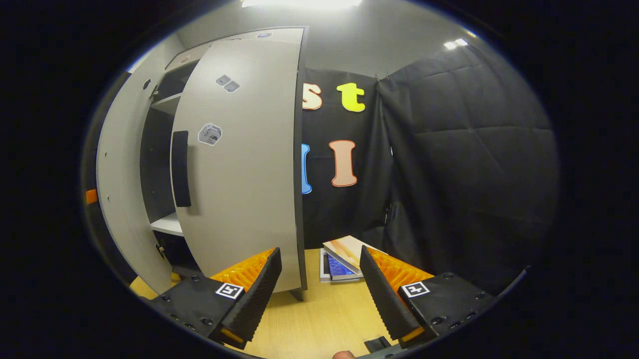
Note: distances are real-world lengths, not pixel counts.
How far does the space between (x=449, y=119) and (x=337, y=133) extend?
700 millimetres

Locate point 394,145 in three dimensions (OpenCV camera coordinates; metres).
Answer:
(0.499, -0.292, 0.979)

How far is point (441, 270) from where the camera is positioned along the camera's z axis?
20.96 inches

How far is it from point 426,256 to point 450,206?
0.381 metres

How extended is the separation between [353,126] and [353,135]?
8.3 cm

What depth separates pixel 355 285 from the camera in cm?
54.9

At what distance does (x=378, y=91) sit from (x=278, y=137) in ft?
3.983

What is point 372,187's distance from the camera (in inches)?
42.71

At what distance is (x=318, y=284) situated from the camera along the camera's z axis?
0.571m

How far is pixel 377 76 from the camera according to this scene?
3.601 feet

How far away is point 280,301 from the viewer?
419 mm

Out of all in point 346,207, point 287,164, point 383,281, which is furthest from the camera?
point 346,207

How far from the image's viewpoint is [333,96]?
3.262 feet

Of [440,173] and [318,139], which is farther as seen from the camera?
[318,139]

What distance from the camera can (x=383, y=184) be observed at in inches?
41.82

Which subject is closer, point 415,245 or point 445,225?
point 445,225

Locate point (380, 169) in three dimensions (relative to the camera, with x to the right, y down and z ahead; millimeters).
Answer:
(418, -106, 1065)

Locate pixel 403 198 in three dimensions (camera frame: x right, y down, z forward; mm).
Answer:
(550, 114, 955)

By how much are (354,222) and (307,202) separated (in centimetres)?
40.1

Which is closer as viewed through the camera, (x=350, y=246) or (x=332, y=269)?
(x=332, y=269)

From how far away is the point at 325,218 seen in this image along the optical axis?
102.5cm

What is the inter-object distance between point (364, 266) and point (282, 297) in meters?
0.548

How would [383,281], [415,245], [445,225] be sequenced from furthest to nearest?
[415,245], [445,225], [383,281]
